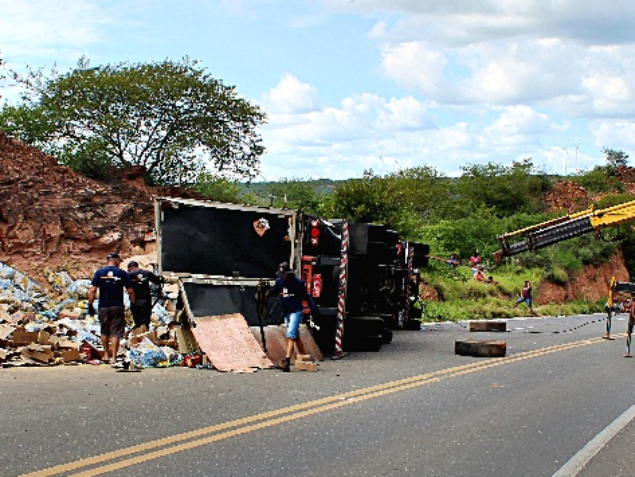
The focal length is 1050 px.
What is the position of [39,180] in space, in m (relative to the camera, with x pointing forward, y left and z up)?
(30.52, 7.96, 1.64)

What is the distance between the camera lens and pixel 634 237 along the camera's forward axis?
6603 centimetres

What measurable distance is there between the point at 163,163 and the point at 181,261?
61.7 feet

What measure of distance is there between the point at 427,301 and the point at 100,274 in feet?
78.5

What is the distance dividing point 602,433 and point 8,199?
69.0 feet

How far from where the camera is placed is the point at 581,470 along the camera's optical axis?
896 centimetres

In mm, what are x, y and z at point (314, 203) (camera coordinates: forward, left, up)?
(51442, 125, 1671)

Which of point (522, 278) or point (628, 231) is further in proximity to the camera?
point (628, 231)

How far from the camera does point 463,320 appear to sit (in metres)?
36.2

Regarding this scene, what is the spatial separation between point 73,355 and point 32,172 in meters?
14.5

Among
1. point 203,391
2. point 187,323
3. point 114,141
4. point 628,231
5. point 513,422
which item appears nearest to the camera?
point 513,422

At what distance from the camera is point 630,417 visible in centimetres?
1249

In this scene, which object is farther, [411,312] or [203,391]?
[411,312]

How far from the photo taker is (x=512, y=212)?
7305 centimetres

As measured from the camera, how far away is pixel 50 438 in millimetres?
9813

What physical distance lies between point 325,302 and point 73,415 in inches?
367

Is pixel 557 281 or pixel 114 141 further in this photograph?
pixel 557 281

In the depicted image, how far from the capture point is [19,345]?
17.4 meters

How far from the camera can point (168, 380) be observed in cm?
1525

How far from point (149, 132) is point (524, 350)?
1887cm

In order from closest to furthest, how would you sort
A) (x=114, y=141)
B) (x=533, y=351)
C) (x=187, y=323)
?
(x=187, y=323), (x=533, y=351), (x=114, y=141)

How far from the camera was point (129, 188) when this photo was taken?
33182mm

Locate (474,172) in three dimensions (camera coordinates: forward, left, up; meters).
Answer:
(79.41, -11.78, 4.89)
